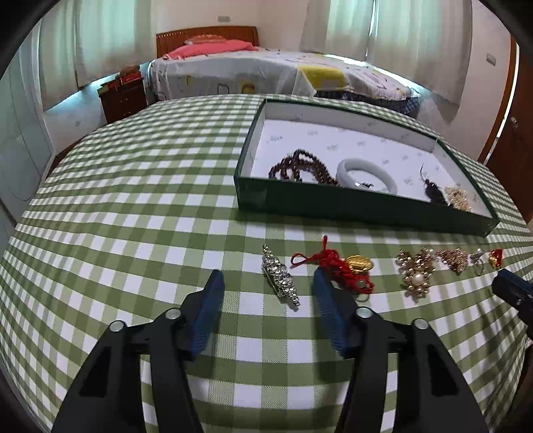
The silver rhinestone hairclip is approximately 13 millimeters in width.
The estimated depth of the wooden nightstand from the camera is 1296 millimeters.
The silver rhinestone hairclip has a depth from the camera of 131 millimeters.
